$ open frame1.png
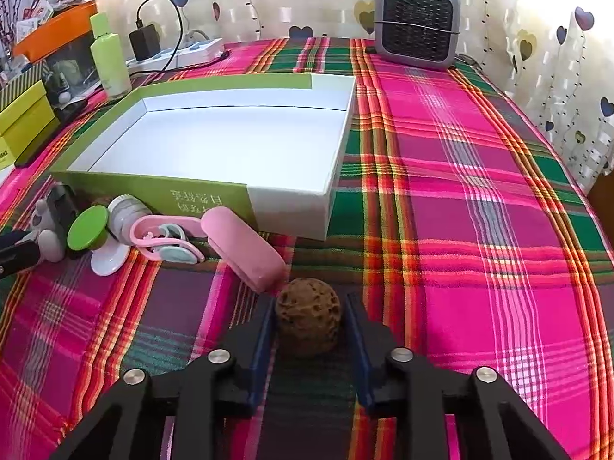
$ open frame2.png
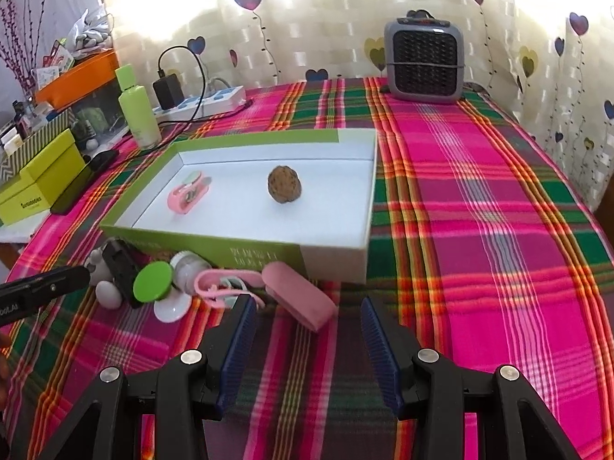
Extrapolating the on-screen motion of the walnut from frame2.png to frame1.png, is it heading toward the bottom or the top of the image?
The bottom
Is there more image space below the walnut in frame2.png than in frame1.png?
Yes
